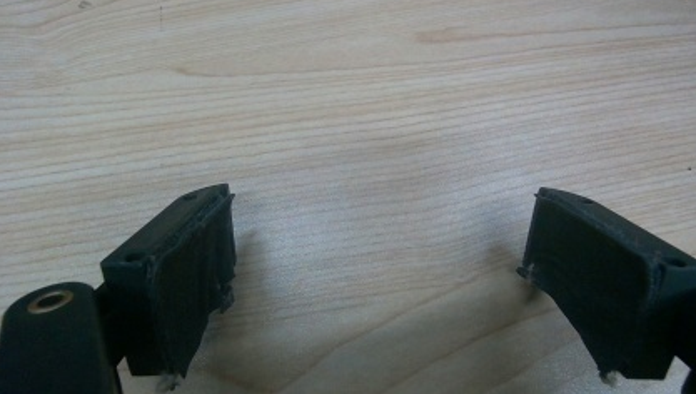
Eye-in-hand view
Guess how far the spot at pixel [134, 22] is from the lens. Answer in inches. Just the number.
5.7

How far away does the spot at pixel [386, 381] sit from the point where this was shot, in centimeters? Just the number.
9.5

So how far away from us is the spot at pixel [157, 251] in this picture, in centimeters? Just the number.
6.2

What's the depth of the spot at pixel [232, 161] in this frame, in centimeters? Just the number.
11.8

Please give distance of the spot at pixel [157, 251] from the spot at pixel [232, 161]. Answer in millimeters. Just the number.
60

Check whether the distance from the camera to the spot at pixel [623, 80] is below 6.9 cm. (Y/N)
N

